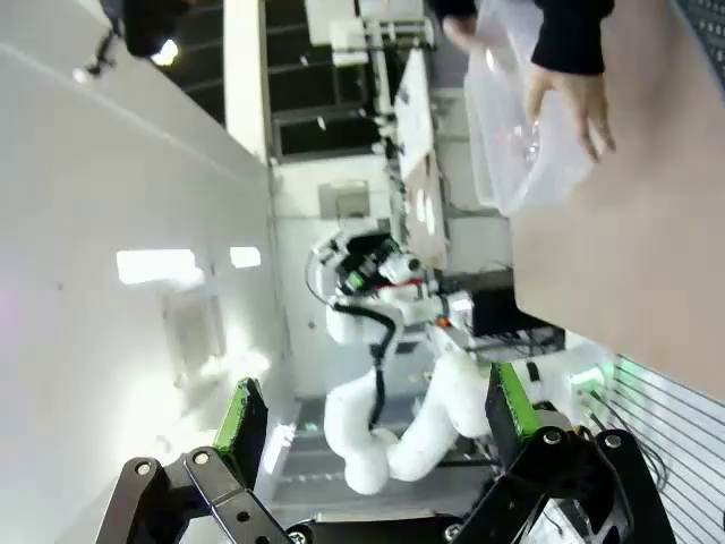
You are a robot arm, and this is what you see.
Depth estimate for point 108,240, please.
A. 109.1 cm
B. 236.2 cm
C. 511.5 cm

B

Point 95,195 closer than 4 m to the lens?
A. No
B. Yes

B

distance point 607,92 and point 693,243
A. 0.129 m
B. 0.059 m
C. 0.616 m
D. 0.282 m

D

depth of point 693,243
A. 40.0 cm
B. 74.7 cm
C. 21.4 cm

A

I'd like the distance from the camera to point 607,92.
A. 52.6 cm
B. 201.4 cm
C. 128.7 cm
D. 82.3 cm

A

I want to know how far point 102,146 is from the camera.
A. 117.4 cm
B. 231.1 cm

B

